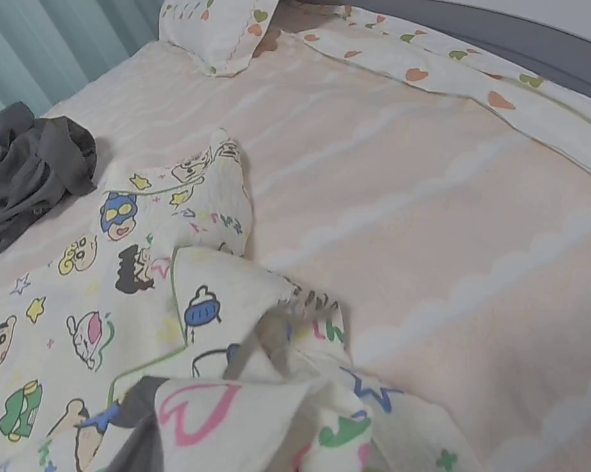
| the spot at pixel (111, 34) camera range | 109.8 centimetres |
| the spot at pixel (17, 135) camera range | 33.3 centimetres |
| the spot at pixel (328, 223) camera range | 22.6 centimetres |
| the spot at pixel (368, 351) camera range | 16.5 centimetres |
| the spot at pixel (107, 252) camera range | 23.4 centimetres |
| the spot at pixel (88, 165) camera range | 35.8 centimetres |
